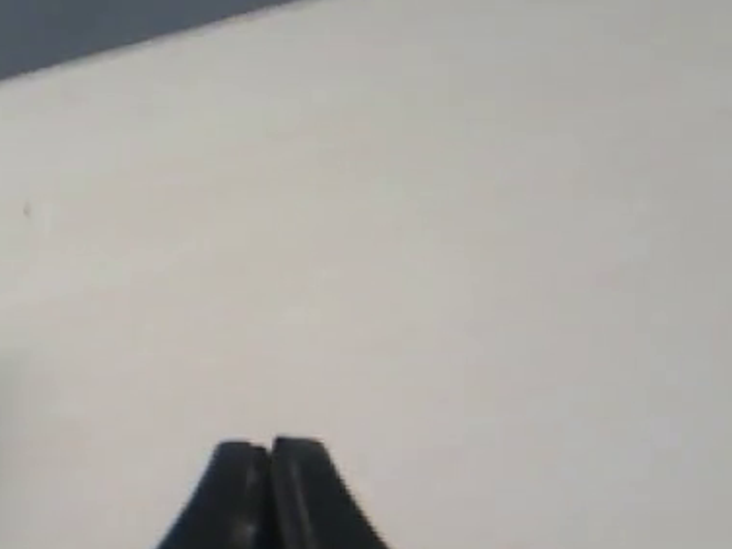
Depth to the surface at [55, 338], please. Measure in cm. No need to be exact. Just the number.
43
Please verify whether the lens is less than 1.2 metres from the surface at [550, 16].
Yep.
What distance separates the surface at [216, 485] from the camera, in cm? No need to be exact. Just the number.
10
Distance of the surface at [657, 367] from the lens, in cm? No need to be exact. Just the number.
37
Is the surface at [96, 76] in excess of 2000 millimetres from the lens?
Nope.
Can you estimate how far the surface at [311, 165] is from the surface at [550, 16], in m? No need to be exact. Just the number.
0.20
